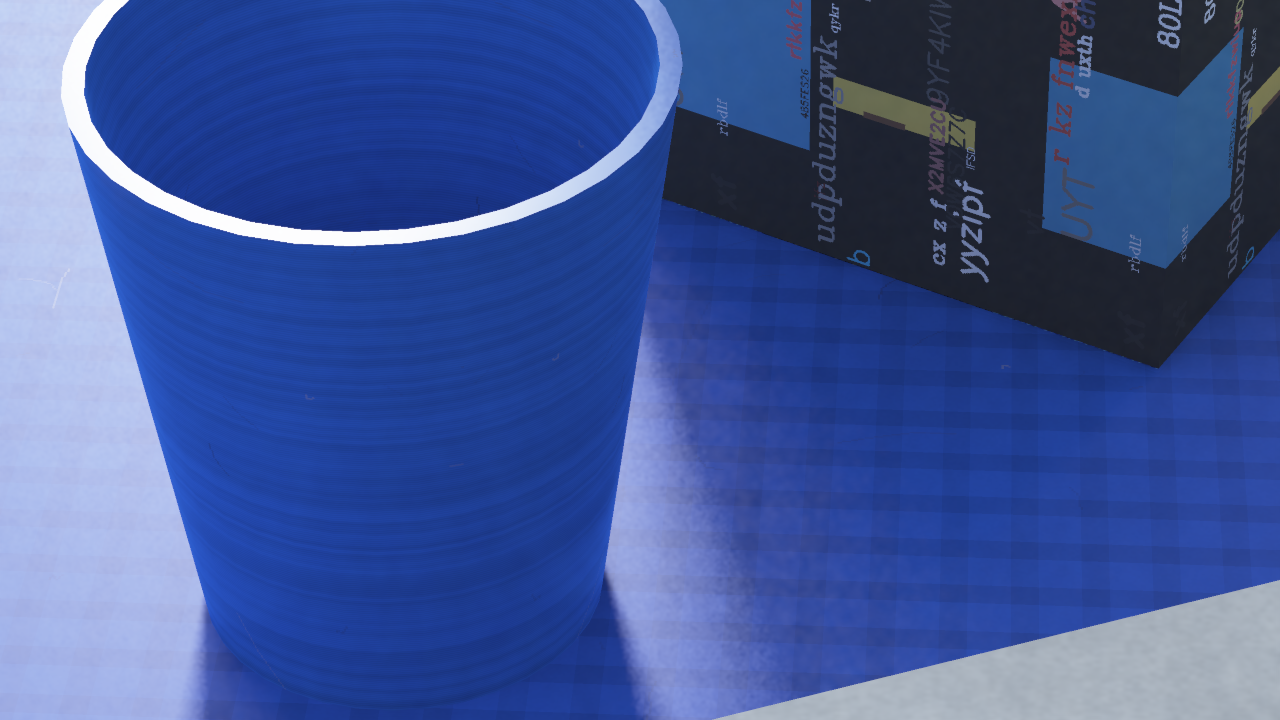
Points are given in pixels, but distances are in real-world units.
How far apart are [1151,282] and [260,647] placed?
0.15 metres

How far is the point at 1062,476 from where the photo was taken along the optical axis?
64.6cm

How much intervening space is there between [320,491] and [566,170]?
0.07m

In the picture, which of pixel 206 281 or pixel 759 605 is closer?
pixel 206 281

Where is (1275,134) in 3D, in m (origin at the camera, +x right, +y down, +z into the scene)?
(0.099, -0.035, 0.678)

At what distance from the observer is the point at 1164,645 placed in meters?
0.31

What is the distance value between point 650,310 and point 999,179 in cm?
6.0

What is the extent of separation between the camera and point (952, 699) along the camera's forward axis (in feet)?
1.01

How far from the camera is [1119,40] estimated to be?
2.086 ft

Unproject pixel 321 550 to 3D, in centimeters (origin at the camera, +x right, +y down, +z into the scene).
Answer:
(-4.3, 2.6, 58.5)

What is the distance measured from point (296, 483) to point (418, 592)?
2.5 cm

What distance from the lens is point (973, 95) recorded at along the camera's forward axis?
2.154 feet

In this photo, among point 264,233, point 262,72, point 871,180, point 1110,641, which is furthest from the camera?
point 871,180

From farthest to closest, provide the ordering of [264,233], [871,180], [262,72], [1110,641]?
[871,180] > [262,72] > [264,233] > [1110,641]

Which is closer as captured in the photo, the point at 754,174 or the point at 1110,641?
the point at 1110,641

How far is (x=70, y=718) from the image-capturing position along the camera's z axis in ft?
1.99

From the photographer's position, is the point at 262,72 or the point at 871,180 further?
the point at 871,180

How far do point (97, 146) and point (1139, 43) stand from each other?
16.2cm

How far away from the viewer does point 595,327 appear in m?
0.57

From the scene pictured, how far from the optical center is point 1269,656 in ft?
1.02

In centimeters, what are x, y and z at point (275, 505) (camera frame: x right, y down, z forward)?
(-4.9, 2.0, 58.1)

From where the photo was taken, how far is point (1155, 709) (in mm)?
307

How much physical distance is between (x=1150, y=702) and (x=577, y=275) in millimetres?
261
